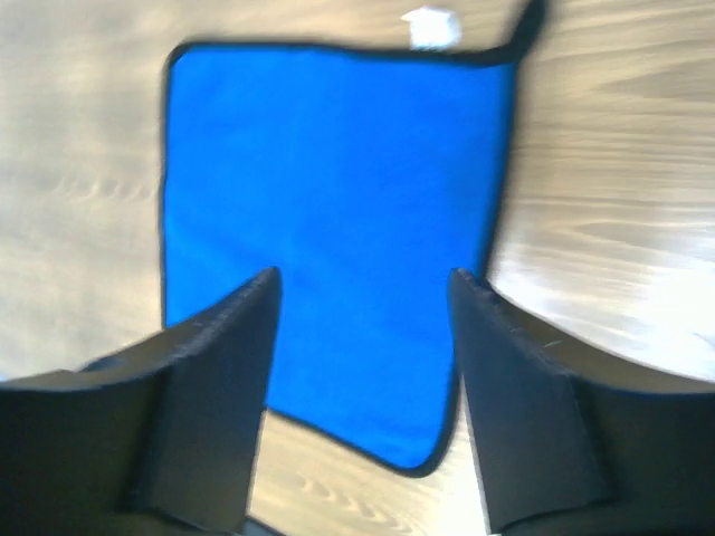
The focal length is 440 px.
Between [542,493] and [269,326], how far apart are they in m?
0.081

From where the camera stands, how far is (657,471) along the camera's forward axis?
4.5cm

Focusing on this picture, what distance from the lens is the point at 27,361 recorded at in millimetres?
561

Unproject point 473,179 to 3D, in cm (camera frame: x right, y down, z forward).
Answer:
(6.9, -4.3, 27.5)

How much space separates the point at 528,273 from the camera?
0.267m

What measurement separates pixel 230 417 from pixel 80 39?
1.700 feet

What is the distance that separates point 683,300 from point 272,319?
0.212 metres

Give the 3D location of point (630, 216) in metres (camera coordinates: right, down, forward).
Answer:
(0.149, -0.016, 0.237)

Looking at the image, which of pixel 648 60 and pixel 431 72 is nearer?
pixel 648 60

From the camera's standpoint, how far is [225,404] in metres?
0.091

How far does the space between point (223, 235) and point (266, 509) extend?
0.260m

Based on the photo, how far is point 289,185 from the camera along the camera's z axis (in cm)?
34.2

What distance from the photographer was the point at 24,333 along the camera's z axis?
21.98 inches

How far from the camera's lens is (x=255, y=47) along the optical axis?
1.121 ft

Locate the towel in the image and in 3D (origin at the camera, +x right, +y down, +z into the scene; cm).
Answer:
(335, 145), at (-2.2, -7.5, 32.0)

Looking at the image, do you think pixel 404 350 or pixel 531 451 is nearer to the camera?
pixel 531 451

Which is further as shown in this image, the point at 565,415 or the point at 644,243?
the point at 644,243

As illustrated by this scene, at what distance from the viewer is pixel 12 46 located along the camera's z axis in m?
0.512
